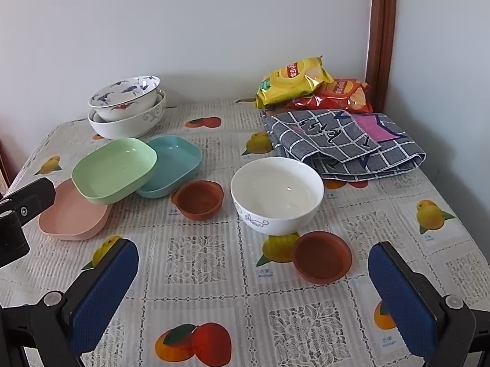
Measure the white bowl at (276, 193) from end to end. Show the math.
True size ≈ 12.0 cm
Opposite edges: (231, 196), (323, 196)
Size in pixels = 323 - 231 = 92 px
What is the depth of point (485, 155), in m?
0.395
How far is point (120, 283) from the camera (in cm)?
8.8
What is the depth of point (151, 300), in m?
0.282
